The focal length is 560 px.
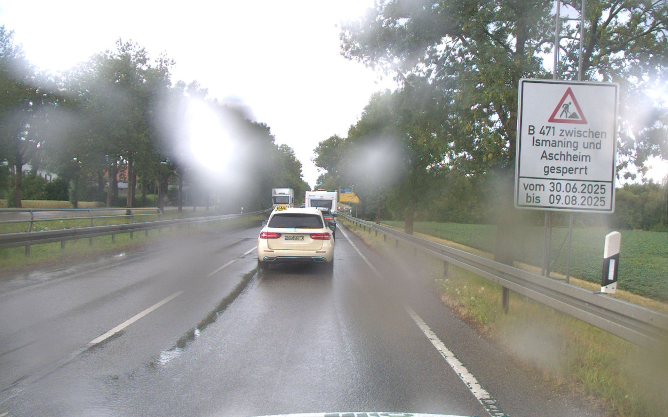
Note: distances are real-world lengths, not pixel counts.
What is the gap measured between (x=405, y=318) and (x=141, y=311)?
3.76m

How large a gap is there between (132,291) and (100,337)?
371 cm

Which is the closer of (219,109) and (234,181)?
(219,109)

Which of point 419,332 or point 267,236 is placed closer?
point 419,332

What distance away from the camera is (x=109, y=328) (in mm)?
6882

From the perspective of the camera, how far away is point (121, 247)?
18.7m

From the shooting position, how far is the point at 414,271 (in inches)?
494

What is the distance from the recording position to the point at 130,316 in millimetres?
7549

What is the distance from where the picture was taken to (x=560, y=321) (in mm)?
7608

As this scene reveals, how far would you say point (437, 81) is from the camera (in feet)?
56.9

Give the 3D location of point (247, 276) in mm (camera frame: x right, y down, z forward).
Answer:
(-2050, 1508, 12474)

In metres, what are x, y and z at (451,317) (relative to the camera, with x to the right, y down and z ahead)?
(1.57, 1.50, 7.86)

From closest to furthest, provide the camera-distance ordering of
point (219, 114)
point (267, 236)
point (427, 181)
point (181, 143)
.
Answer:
point (267, 236) → point (427, 181) → point (181, 143) → point (219, 114)

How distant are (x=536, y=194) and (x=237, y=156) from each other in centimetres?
5446

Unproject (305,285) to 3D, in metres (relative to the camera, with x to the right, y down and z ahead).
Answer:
(-0.66, 1.49, 10.93)

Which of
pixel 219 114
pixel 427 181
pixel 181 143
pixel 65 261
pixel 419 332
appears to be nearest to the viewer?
pixel 419 332

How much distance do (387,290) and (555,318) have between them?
3236 mm

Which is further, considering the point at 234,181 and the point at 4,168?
the point at 234,181

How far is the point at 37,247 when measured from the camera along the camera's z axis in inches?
656

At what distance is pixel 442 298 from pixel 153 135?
3659 cm

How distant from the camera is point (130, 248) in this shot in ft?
62.3

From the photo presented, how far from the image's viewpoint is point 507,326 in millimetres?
6945

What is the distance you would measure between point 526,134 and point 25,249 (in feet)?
44.3
